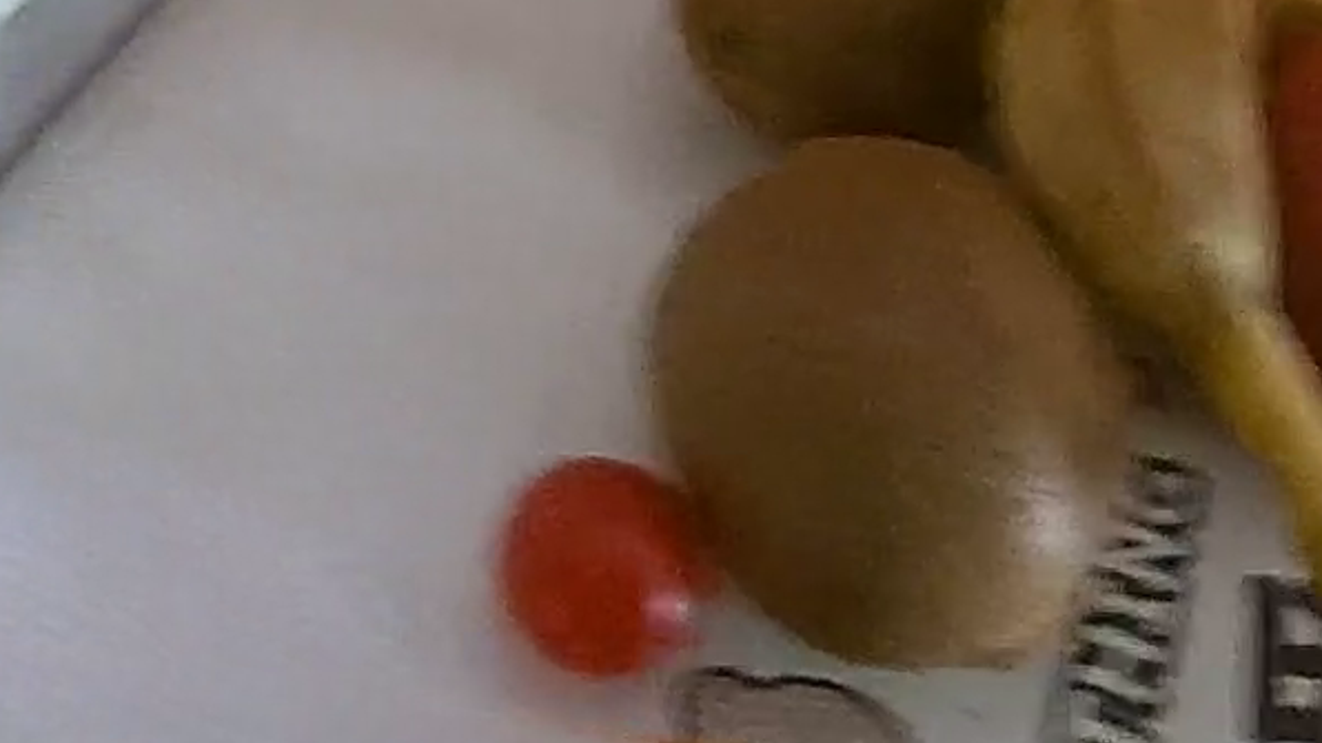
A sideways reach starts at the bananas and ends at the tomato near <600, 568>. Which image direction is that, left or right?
left

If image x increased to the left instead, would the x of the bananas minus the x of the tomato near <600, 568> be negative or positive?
negative

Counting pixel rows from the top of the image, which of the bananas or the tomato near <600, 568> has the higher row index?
the tomato

